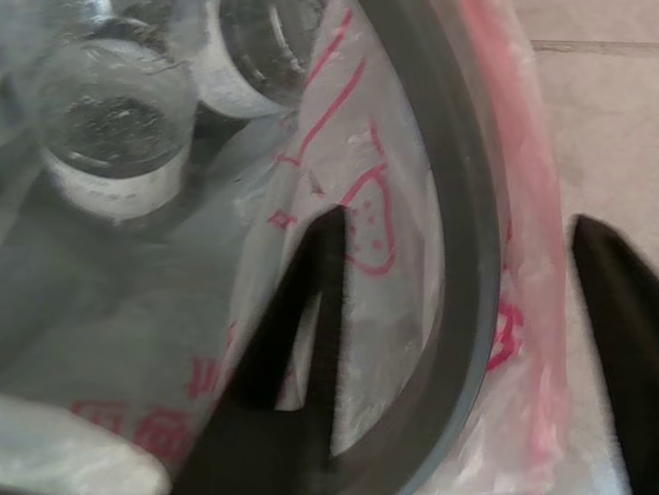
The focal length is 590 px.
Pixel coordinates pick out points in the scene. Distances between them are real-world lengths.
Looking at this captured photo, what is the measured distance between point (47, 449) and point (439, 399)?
0.498 feet

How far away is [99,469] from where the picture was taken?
0.738ft

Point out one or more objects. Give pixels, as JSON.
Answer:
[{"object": "grey ring", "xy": [460, 196]}]

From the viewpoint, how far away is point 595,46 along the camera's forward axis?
0.35 metres

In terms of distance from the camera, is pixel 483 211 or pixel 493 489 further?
pixel 493 489

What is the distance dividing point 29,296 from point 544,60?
1.018ft

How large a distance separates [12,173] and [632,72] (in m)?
0.34

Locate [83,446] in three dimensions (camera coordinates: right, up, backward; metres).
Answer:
(-0.087, -0.072, -0.225)

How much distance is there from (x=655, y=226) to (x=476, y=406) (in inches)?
12.63

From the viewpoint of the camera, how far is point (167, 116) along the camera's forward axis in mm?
275

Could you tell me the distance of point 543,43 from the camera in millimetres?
358

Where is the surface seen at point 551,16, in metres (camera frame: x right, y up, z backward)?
(0.137, 0.142, -0.348)

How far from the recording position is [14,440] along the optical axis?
0.22 m

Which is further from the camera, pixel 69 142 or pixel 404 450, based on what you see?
pixel 69 142

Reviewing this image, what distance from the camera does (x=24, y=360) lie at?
239 mm

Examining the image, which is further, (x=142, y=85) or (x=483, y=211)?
(x=142, y=85)

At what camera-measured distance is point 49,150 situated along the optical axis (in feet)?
0.84

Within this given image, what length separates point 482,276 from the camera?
13.8cm
